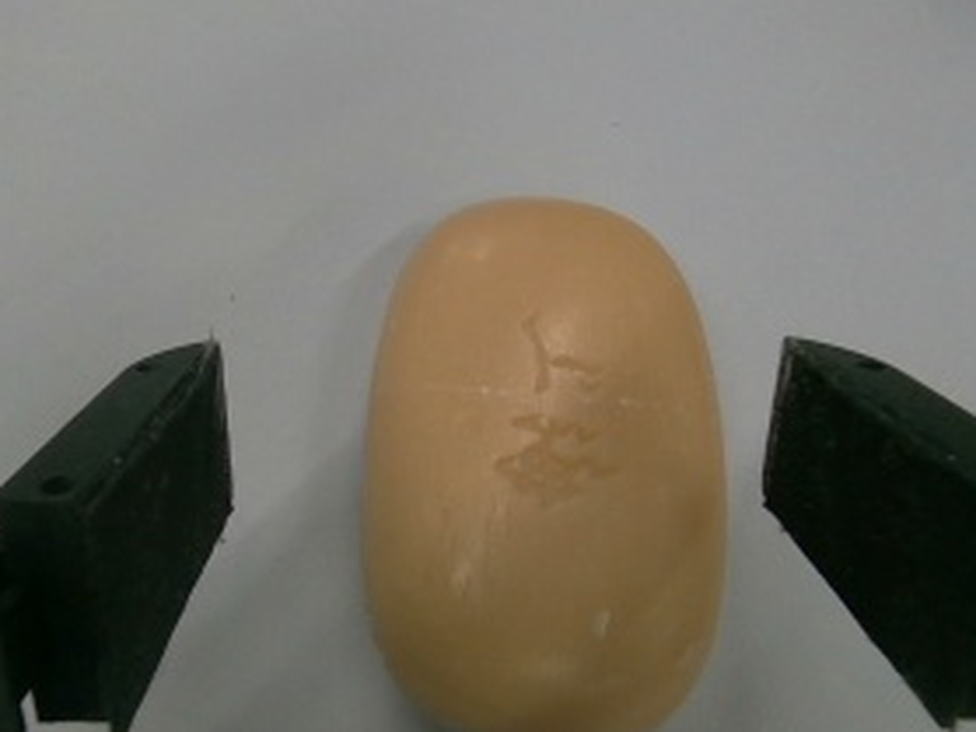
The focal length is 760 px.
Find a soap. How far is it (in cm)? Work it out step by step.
Location: (547, 446)
Edges: (369, 474), (722, 474)
Span in the image = 722 − 369 = 353 px
Actual span ≈ 5.3 cm
Depth = focal length × actual span / span in the image = 760 × 5.3 / 353 = 11.4 cm
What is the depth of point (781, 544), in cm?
13.2
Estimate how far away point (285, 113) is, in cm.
16.9
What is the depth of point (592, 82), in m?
0.175
